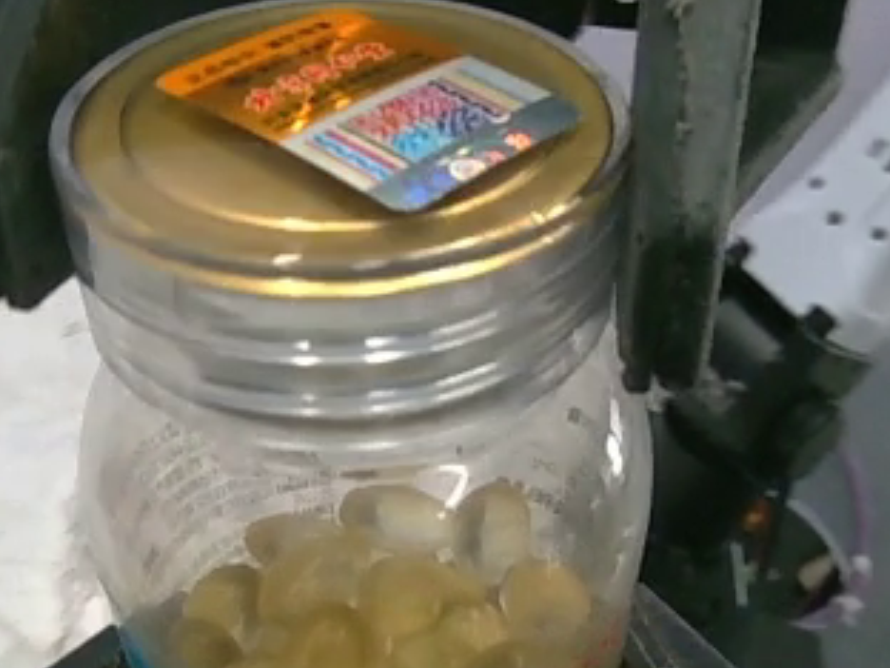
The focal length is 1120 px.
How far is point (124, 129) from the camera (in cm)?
7.4
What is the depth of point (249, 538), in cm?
8.3
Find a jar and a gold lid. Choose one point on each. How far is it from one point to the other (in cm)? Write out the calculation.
Jar: at (366, 461), depth ≈ 7.9 cm
Gold lid: at (215, 204), depth ≈ 6.8 cm
Offset in the image plane ≈ 1.8 cm
Depth offset = 7.9 − 6.8 = 1.1 cm
Straight-line distance = √(offset in the image plane² + depth offset²) = √(1.8² + 1.1²) = 2.1 cm
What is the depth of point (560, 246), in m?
0.07
